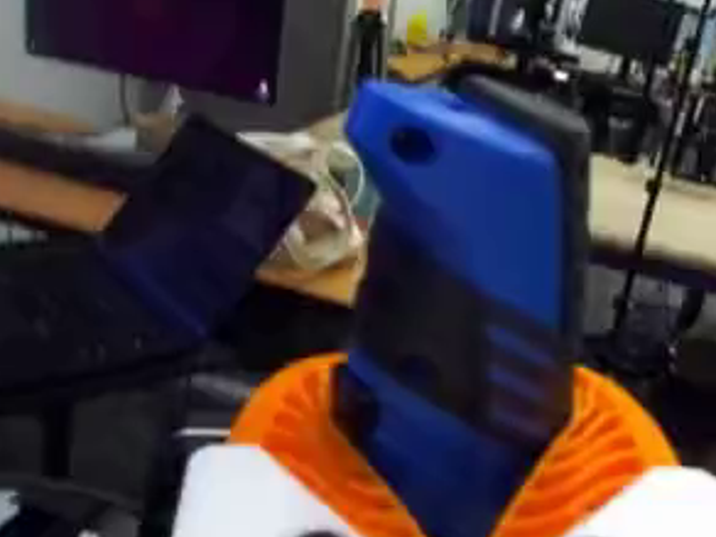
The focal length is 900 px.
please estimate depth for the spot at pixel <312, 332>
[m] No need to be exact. 1.4
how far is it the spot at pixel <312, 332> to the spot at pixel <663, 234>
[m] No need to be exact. 1.0
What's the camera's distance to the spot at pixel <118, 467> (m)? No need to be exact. 2.1
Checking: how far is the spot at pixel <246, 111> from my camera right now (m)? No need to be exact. 2.8
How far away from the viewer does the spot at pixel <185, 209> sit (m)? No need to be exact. 1.1
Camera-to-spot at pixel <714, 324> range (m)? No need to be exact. 2.9
